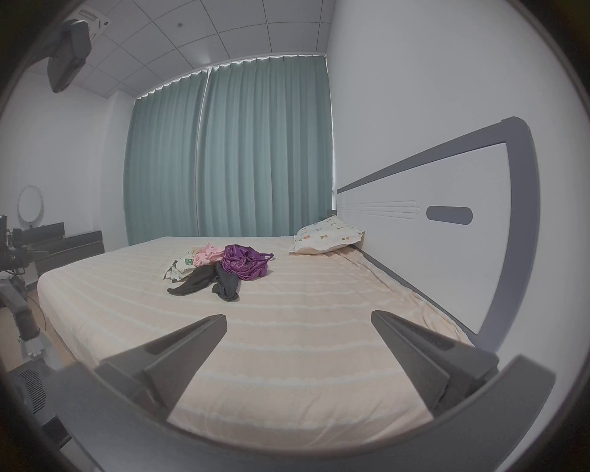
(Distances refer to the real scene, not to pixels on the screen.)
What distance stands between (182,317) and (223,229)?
1.71m

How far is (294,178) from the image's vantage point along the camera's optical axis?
5.907ft

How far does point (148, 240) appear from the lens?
2.00 metres

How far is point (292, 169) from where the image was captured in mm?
1781

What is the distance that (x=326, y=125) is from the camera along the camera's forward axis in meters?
1.65

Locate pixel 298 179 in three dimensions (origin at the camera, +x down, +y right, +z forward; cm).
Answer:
(-66.1, 4.3, 180.3)

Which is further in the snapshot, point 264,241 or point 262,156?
point 262,156

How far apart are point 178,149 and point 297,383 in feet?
8.67

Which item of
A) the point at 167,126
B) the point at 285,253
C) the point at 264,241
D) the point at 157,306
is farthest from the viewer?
the point at 167,126

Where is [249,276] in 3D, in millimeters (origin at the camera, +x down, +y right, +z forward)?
(155, -178, 604)

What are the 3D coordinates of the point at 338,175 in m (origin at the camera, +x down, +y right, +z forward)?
(-0.595, 0.435, 1.479)

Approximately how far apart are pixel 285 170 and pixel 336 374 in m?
1.87

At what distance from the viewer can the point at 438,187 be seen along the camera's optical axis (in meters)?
0.32

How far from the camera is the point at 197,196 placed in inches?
71.76

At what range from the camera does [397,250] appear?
0.54m

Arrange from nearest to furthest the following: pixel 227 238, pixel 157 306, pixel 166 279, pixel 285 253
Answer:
pixel 157 306, pixel 166 279, pixel 285 253, pixel 227 238

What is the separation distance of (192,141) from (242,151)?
0.77m

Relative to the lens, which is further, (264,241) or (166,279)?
(264,241)

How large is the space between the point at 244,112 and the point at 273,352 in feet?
7.61

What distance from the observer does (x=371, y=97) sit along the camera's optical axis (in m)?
0.64

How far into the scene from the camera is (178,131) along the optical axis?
167.5 cm

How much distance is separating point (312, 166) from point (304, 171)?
4.70 inches

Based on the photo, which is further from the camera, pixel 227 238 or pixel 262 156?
pixel 262 156
